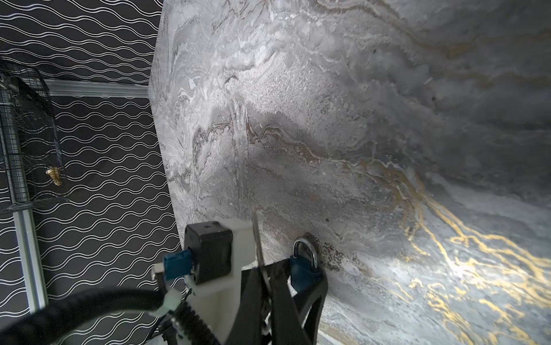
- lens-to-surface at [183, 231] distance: 0.674 metres
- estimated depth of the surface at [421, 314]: 0.136 metres
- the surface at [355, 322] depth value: 0.179 metres
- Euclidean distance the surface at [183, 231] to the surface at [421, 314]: 0.678 metres
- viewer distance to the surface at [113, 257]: 0.674 metres
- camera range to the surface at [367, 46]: 0.135 metres
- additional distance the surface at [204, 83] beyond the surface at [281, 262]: 0.124 metres
